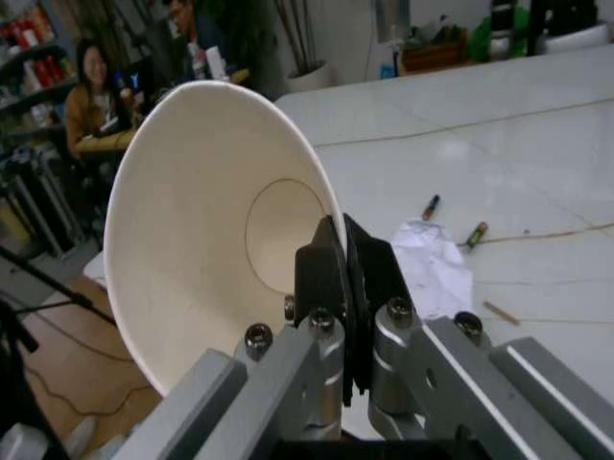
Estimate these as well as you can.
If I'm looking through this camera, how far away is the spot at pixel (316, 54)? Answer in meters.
Roughly 2.942m.
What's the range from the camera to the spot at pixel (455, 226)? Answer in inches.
Roughly 17.4in.
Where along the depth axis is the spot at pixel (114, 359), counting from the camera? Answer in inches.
Roughly 66.2in.
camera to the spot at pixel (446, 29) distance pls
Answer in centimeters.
Roughly 211.3cm.
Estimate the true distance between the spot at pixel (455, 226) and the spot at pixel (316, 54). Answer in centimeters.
Roughly 280.1cm.
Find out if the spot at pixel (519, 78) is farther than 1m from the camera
No.
